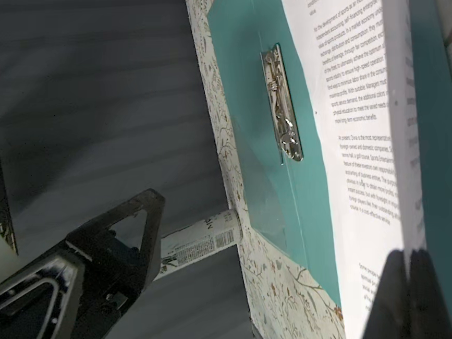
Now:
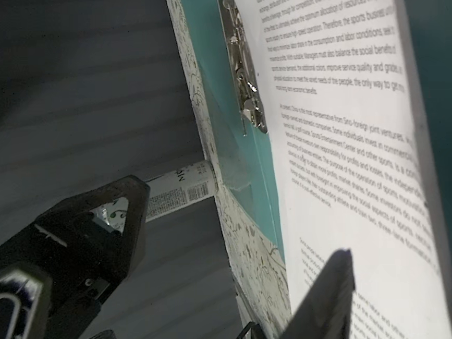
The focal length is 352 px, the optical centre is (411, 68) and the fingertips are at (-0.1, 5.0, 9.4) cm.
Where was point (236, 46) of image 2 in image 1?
[277, 93]
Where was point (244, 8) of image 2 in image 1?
[302, 55]
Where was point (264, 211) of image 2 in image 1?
[295, 236]
